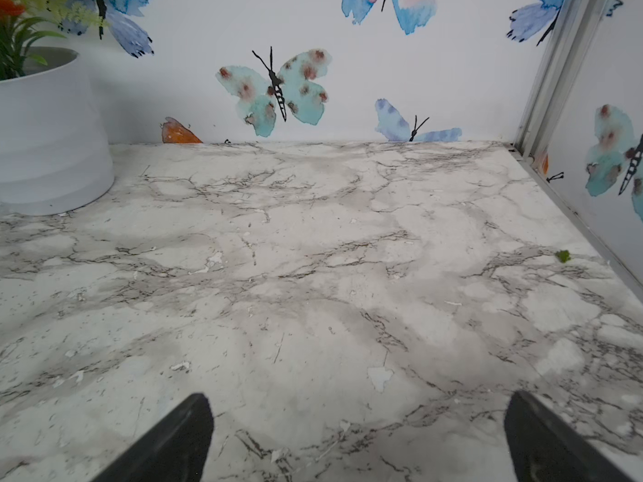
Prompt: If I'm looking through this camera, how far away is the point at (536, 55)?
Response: The depth of the point at (536, 55) is 37.2 centimetres.

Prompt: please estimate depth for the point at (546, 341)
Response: The z-distance from the camera to the point at (546, 341) is 20.2 centimetres.

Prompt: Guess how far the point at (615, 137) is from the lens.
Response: The point at (615, 137) sits 30.3 centimetres from the camera.

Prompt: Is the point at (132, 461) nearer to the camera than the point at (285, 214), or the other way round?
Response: Of the point at (285, 214) and the point at (132, 461), nearest the camera position is the point at (132, 461).

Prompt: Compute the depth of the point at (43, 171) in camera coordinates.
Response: Relative to the camera, the point at (43, 171) sits at a depth of 29.0 centimetres.

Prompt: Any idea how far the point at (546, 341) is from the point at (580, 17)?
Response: The point at (546, 341) and the point at (580, 17) sit about 36.1 centimetres from each other.

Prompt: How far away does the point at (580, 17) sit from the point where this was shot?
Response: The distance between the lens and the point at (580, 17) is 32.5 centimetres.

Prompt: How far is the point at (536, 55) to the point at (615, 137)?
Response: The estimated distance from the point at (615, 137) to the point at (536, 55) is 14.5 centimetres.

